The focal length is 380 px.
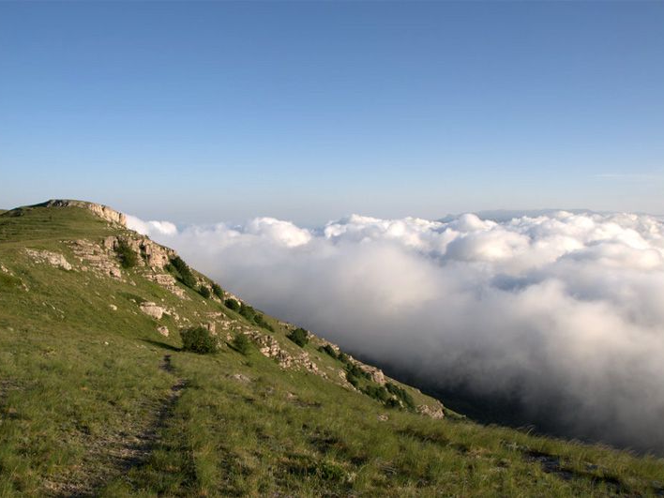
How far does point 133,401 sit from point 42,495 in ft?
23.4

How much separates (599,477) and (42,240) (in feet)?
229

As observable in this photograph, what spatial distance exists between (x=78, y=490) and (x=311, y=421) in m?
7.65

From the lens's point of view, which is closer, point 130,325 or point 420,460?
point 420,460

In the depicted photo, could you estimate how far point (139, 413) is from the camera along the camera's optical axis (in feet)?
45.6

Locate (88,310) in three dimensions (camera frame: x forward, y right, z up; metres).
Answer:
(40.89, -26.50, -6.76)

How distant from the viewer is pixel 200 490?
8.61 m

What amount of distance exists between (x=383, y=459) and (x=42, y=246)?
58261 mm

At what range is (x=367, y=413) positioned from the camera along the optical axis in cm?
1726

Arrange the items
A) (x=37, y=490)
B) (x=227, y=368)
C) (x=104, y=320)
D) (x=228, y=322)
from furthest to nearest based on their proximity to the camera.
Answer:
(x=228, y=322), (x=104, y=320), (x=227, y=368), (x=37, y=490)

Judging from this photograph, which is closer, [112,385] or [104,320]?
[112,385]

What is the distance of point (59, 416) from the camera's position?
12218 millimetres

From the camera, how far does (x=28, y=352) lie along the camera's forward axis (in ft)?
68.8

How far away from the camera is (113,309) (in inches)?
1773

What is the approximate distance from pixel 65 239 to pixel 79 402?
2259 inches

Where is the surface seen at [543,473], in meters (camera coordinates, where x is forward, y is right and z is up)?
(11.28, 6.34, -6.73)

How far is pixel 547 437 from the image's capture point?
14.5m

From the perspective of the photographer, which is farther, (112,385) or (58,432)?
(112,385)

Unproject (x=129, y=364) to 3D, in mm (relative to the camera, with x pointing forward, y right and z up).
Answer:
(21349, -11495, -6569)

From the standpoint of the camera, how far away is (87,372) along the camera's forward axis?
1816 centimetres

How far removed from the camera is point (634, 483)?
10.7 meters

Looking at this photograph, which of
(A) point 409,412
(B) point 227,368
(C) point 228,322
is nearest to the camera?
(A) point 409,412

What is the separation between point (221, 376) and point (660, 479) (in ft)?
62.9
